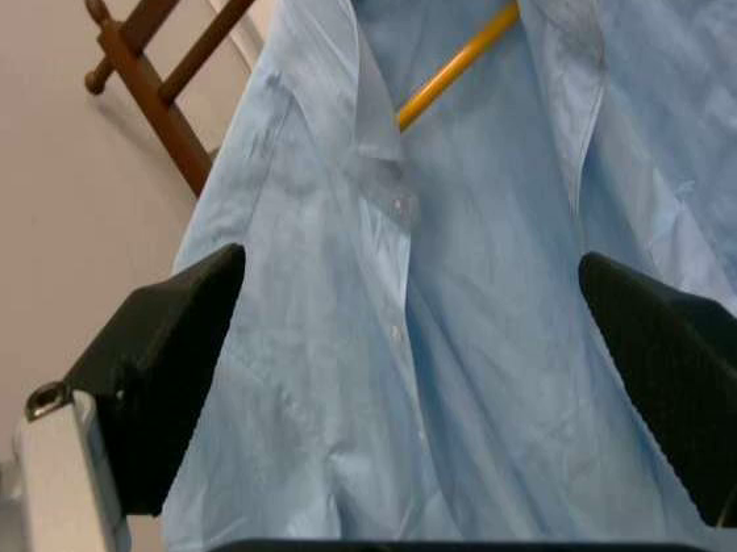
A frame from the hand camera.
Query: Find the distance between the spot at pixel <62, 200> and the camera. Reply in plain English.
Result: The camera depth at the spot at pixel <62, 200> is 0.610 meters.
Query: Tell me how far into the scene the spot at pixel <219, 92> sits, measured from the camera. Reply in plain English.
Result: In camera coordinates, the spot at pixel <219, 92> has a depth of 0.970 meters.
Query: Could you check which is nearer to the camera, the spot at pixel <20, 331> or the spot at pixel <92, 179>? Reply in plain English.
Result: Of the spot at pixel <20, 331> and the spot at pixel <92, 179>, the lower depth value goes to the spot at pixel <20, 331>.
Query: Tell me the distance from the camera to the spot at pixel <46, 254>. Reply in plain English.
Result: The spot at pixel <46, 254> lies at roughly 0.564 meters from the camera.
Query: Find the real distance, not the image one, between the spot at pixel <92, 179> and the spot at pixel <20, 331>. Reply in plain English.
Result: The direct distance between the spot at pixel <92, 179> and the spot at pixel <20, 331> works out to 0.228 meters.
